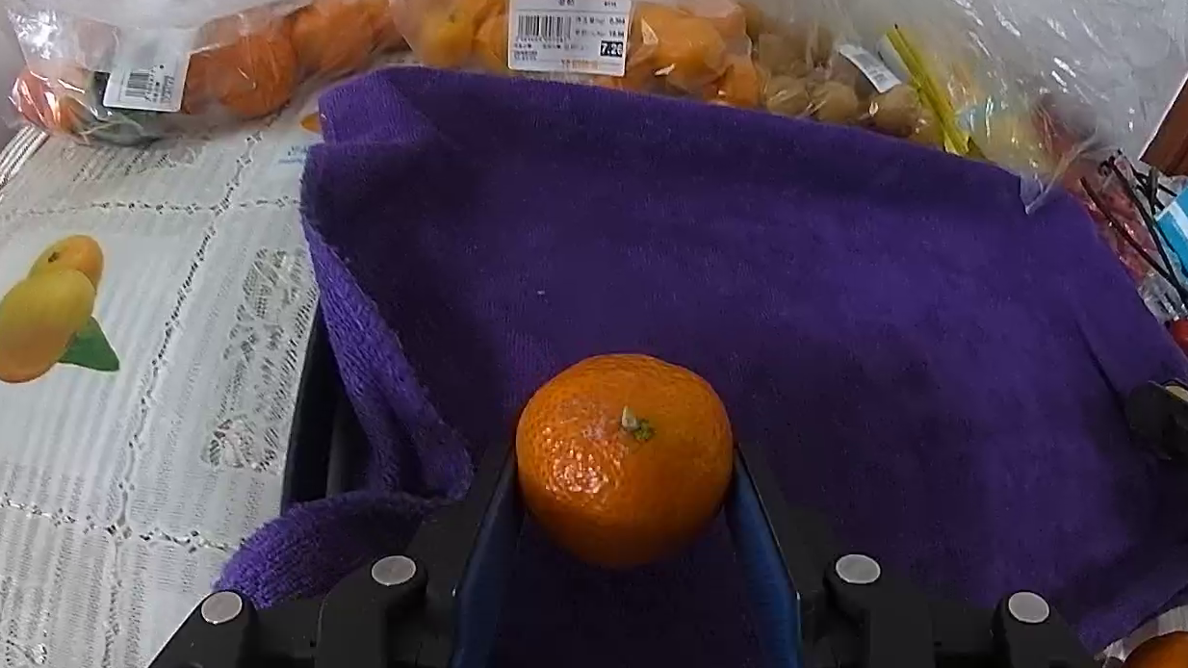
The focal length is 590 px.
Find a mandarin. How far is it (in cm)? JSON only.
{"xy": [624, 456], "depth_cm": 9.5}
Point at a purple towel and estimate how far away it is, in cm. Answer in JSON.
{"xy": [778, 264], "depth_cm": 20.8}
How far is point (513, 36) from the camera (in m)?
0.244
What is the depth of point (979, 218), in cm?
24.5
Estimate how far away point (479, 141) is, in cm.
18.9
